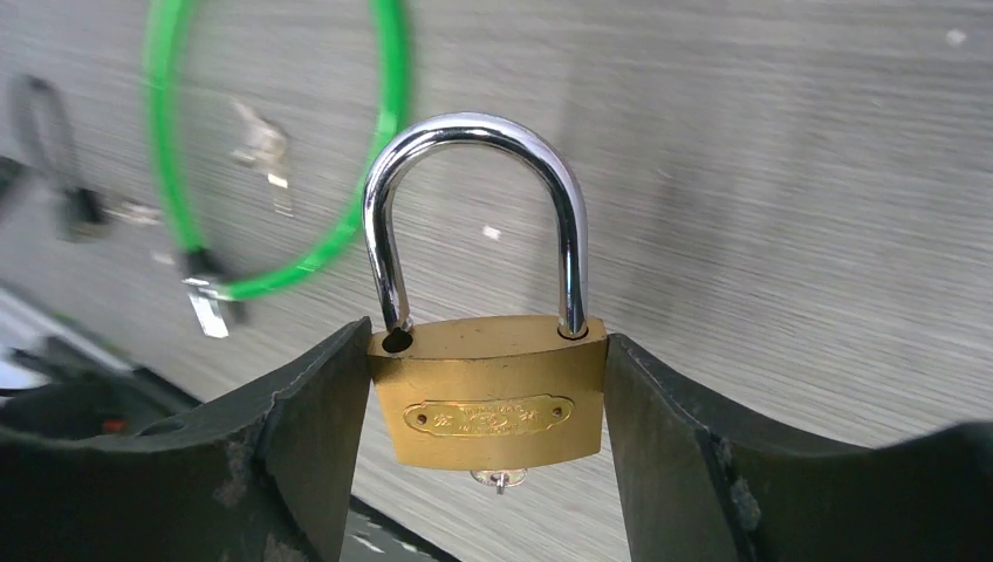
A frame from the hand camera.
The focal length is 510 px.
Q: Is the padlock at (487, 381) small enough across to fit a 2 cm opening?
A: no
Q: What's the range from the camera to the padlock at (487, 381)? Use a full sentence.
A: The camera sees the padlock at (487, 381) at a depth of 130 mm.
